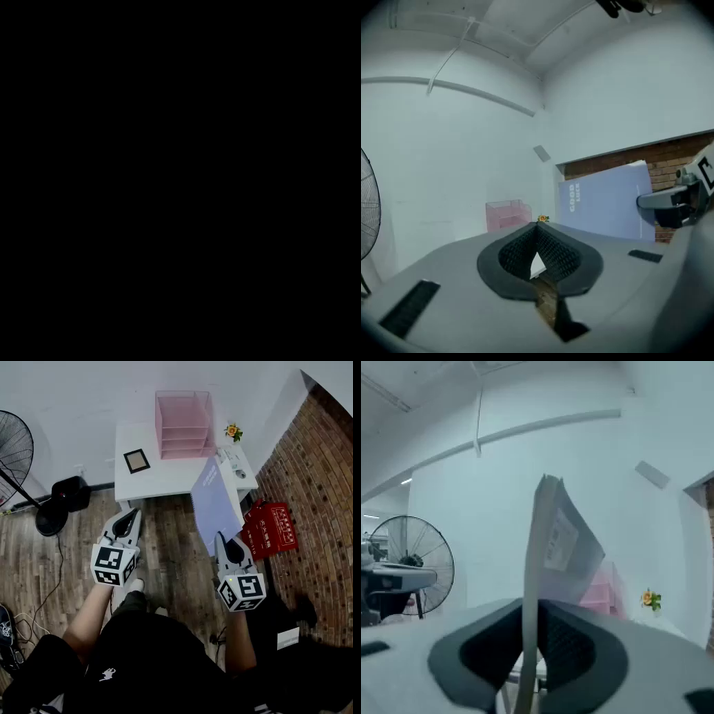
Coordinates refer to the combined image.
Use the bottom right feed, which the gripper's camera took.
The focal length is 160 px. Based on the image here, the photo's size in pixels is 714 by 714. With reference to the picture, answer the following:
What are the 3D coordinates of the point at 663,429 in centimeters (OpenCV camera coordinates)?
(75.3, -62.9, 65.3)

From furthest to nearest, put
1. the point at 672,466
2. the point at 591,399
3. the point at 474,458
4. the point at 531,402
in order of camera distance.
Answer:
the point at 474,458, the point at 531,402, the point at 591,399, the point at 672,466

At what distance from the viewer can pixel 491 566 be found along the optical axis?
1.148 metres

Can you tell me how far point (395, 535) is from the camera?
0.911m

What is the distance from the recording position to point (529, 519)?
3.554 feet

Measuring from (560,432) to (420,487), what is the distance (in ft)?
5.022

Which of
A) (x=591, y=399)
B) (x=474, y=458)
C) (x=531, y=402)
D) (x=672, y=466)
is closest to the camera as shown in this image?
(x=672, y=466)

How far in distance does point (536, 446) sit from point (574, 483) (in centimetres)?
43.0

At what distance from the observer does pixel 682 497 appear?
0.678m

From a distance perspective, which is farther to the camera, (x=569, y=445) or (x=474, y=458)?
(x=474, y=458)

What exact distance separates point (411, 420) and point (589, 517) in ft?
8.927

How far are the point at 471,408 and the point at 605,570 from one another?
1.895m

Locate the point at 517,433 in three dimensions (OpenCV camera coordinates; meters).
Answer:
(-0.168, -0.860, 1.138)

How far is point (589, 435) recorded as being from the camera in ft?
3.215

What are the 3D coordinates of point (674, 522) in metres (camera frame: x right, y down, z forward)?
(0.792, -0.069, 0.732)

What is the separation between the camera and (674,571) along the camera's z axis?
0.775m

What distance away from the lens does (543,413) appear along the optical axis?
1.018 meters

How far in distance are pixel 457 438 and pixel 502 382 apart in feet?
2.488

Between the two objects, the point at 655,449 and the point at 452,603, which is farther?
the point at 452,603

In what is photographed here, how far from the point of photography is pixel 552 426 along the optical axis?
1060 millimetres

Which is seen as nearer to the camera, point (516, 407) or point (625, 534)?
point (625, 534)

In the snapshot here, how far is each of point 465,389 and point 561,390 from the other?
120.0 cm

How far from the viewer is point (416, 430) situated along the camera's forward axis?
1481 millimetres
